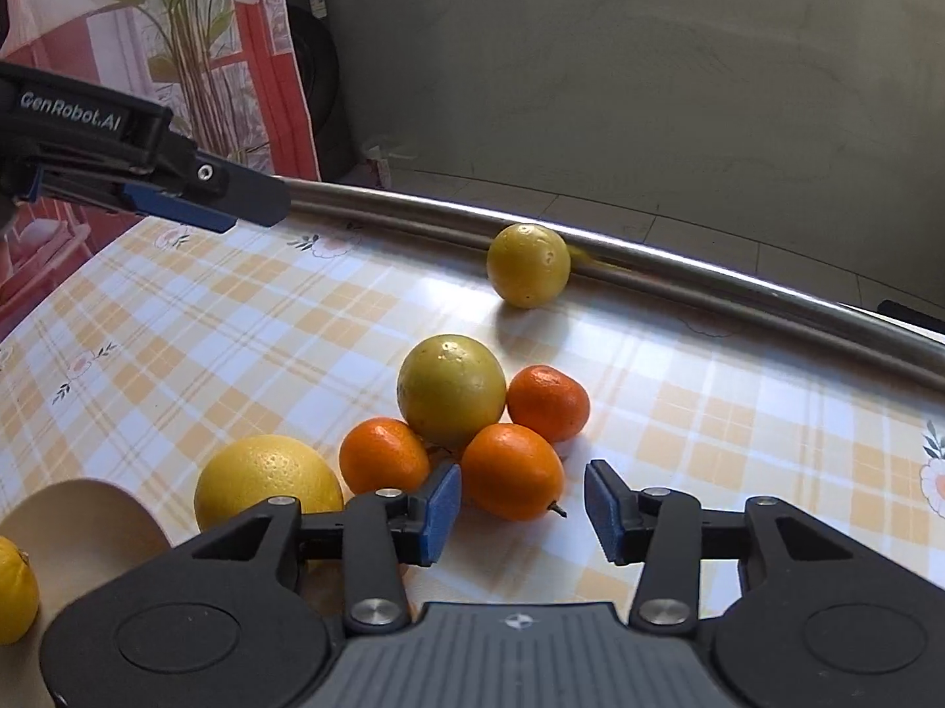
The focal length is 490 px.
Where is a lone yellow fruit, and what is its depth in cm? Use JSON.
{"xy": [530, 265], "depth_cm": 25.7}
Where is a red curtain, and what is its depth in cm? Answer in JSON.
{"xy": [260, 48], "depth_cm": 70.5}
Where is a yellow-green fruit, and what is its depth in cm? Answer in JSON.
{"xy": [452, 391], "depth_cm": 18.8}
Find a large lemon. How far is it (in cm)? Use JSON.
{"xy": [268, 483], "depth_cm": 14.5}
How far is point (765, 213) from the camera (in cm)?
113.4
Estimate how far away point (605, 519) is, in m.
0.104
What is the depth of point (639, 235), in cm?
123.4
